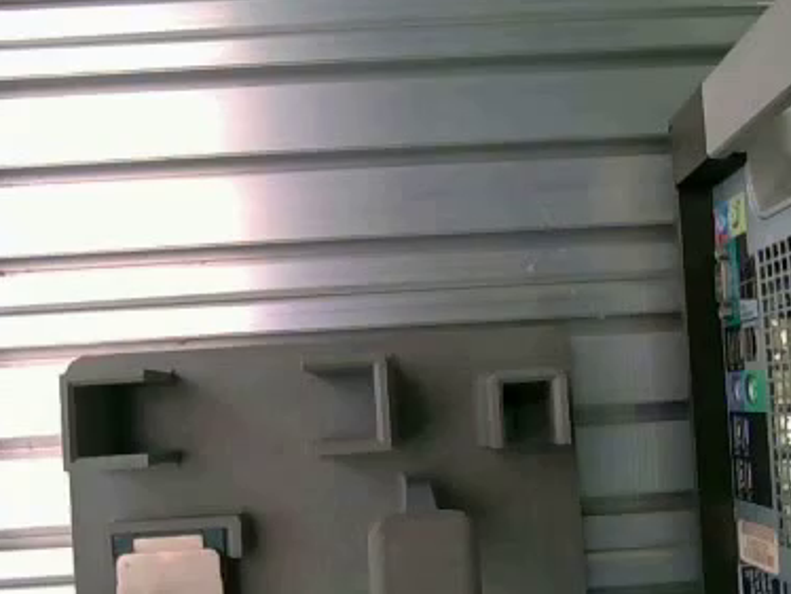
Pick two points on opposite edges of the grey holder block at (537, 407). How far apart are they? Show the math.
Physical span ≈ 3.5 cm
Edges: (479, 411), (570, 406)
Span in pixels = sqrt((570 - 479)^2 + (411 - 406)^2) = 91 px
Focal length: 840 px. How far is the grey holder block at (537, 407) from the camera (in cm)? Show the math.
Depth = focal length * physical span / span in pixels = 840 * 3.5 / 91 = 32.3 cm
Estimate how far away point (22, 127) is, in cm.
36.9
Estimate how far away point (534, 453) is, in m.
0.365
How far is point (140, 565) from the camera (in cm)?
34.3
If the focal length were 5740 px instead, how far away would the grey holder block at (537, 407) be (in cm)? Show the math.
Depth = focal length * physical span / span in pixels = 5740 * 3.5 / 91 = 220.8 cm
